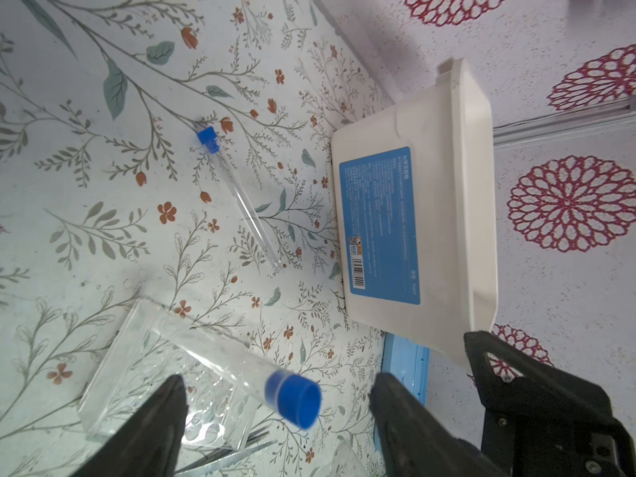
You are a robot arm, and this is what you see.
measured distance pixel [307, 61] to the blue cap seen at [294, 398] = 389 millimetres.
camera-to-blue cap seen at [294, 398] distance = 98 millimetres.
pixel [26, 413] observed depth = 141 millimetres.
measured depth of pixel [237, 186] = 268 millimetres.
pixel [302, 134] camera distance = 354 millimetres.
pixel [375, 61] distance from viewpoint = 537 millimetres.
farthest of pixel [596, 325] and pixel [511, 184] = Pixel [511, 184].
